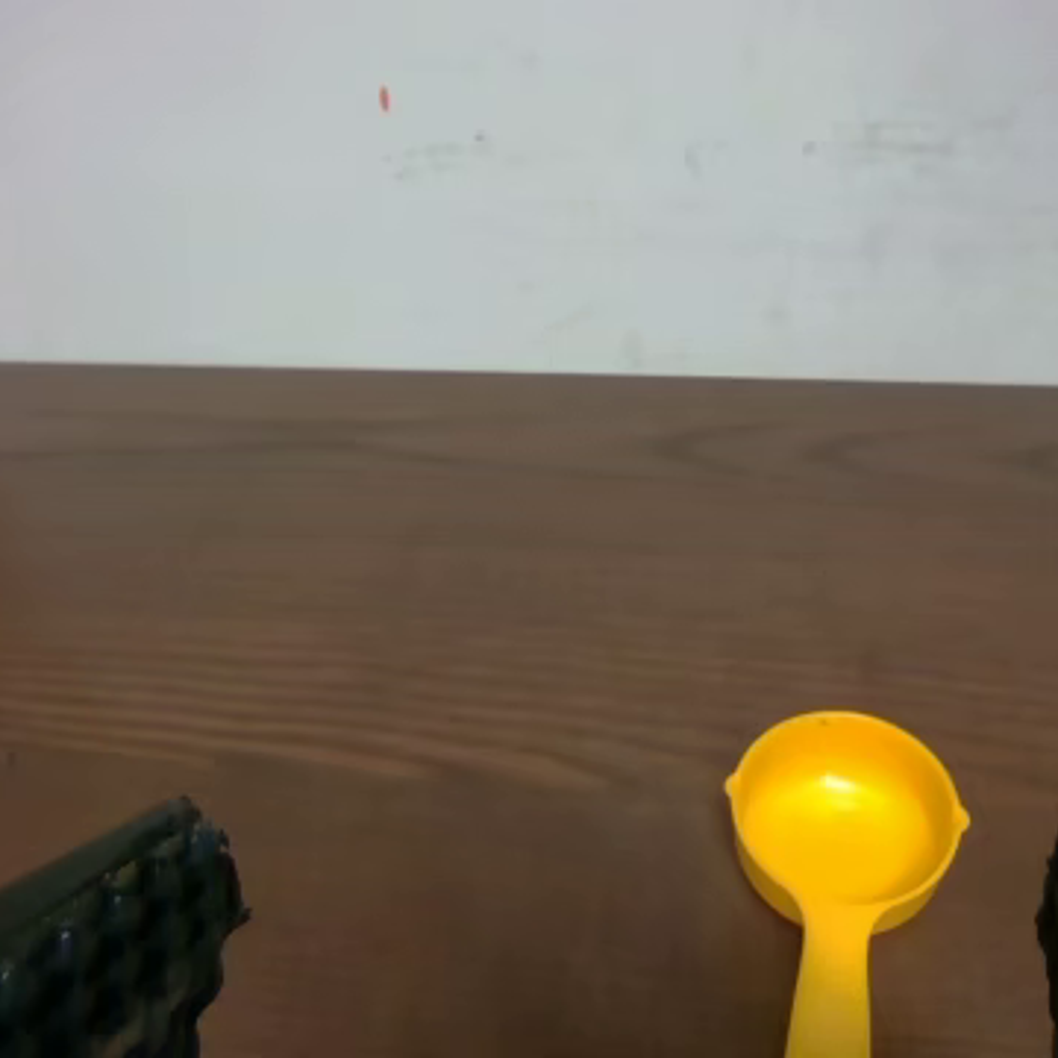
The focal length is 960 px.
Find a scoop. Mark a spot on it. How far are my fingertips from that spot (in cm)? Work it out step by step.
Where the fingertips would meet: at (635, 868), depth ≈ 9.5 cm
Scoop: at (850, 818), depth ≈ 29.4 cm
Ahead = object depth - fingertip depth = 29.4 - 9.5 = 19.9 cm
Right of the fingertips ≈ 6.4 cm
Down from the fingertips ≈ 5.5 cm
Distance = sqrt(ahead^2 + right^2 + down^2) = sqrt(19.9^2 + 6.4^2 + 5.5^2) = 21.6 cm
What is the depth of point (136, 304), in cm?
61.8
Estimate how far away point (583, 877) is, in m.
0.29
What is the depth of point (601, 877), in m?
0.29
